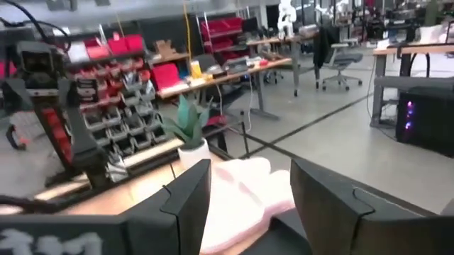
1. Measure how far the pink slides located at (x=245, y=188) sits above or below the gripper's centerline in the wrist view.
212mm down.
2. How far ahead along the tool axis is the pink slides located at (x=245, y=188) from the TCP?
286mm.
